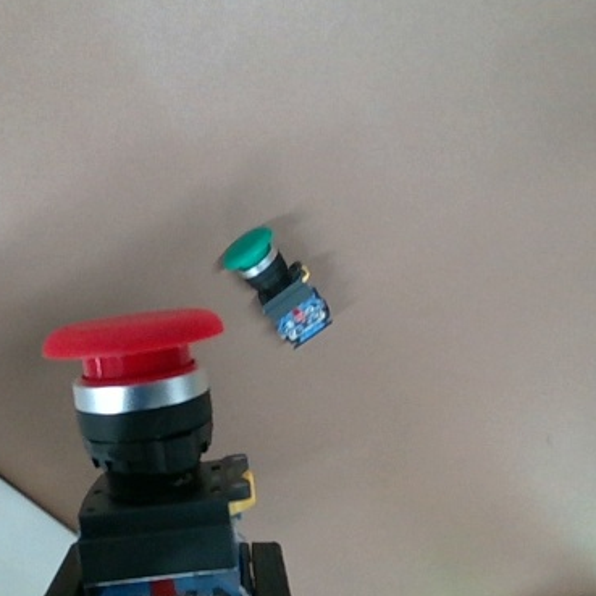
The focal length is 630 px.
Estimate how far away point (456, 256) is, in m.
0.43
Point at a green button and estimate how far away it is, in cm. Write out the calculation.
Pixel: (252, 246)
Endpoints: (227, 267), (271, 231)
Size in the image = sqrt((271 - 227)^2 + (267 - 231)^2) = 57 px
Actual size: about 3.6 cm
Depth = focal length * actual size / size in the image = 630 * 3.6 / 57 = 39.8 cm
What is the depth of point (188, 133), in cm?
39.6
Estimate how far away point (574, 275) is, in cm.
43.0
